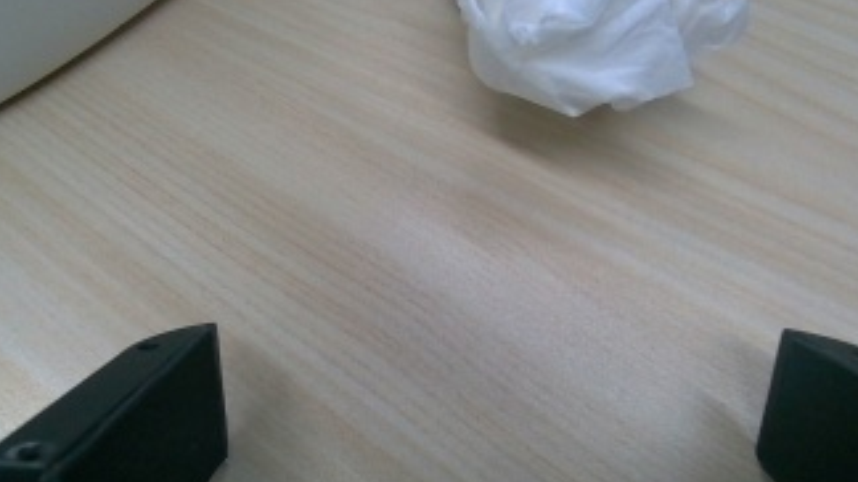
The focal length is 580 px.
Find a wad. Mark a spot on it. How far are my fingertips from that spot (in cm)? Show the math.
Where the fingertips would meet: at (478, 337), depth ≈ 11.2 cm
Wad: at (594, 38), depth ≈ 9.8 cm
Forward = object depth - fingertip depth = 9.8 - 11.2 = -1.4 cm
Right of the fingertips ≈ 1.9 cm
Down from the fingertips ≈ -5.2 cm
Total distance = √(forward² + right² + down²) = √((-1.4)² + 1.9² + (-5.2)²) = 5.7 cm
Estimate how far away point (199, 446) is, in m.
0.075
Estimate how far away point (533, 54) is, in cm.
10.0
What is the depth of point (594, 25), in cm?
9.6
